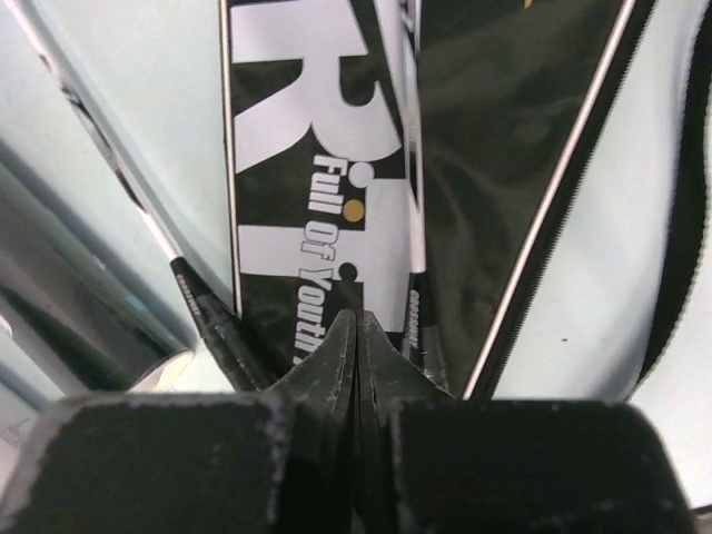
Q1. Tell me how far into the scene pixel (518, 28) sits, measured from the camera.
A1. 7.8 in.

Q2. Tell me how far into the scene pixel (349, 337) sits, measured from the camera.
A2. 4.5 in.

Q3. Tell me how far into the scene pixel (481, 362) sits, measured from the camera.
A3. 9.2 in.

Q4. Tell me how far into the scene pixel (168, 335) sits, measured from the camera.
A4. 10.5 in.

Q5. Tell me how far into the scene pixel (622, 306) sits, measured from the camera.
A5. 8.5 in.

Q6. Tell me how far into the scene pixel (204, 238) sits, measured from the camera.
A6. 10.7 in.

